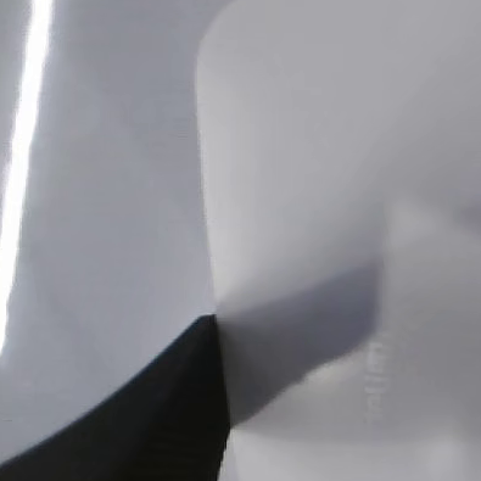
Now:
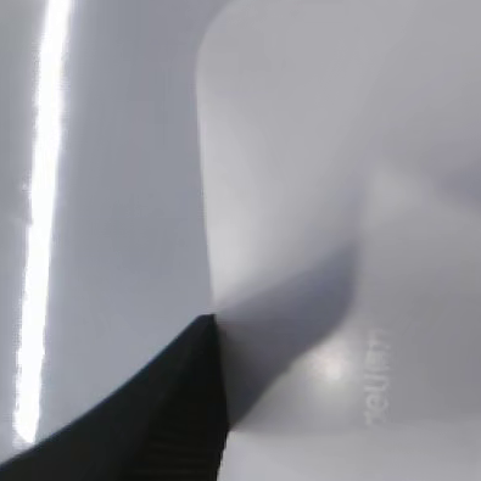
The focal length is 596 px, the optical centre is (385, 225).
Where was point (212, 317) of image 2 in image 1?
on the gripper
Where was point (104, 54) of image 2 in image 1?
out of view
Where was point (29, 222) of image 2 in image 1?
out of view
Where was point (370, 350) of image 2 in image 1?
moved
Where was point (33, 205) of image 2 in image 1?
out of view
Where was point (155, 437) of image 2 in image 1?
on the gripper
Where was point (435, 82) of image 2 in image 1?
out of view
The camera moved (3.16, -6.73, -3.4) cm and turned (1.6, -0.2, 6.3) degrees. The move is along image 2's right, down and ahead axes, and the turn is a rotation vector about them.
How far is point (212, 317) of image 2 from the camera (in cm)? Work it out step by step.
Same point in image 1: it moves with the camera, so can't triangulate
Estimated depth ≈ 11.1 cm
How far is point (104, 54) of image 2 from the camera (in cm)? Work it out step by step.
Same point in image 1: out of view, so can't triangulate
Estimated depth ≈ 11.9 cm
